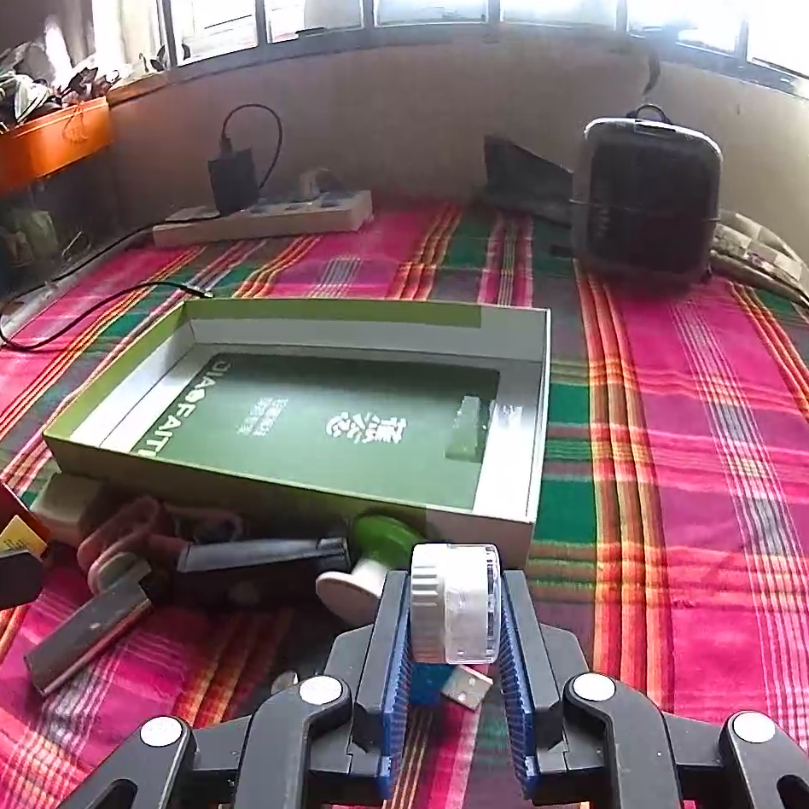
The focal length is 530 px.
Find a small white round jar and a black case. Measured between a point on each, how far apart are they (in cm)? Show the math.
Small white round jar: pixel (455, 603), depth ≈ 10.3 cm
Black case: pixel (257, 567), depth ≈ 17.3 cm
Difference in the image plane ≈ 6.9 cm
Depth difference = 17.3 − 10.3 = 7.0 cm
Distance = √(difference in the image plane² + depth difference²) = √(6.9² + 7.0²) = 9.8 cm
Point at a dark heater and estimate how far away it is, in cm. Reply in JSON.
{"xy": [649, 200], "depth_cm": 34.6}
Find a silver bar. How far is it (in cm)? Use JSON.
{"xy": [90, 636], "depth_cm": 16.5}
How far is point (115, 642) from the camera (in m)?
0.173
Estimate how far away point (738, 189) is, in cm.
47.5
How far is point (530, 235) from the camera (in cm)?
47.3
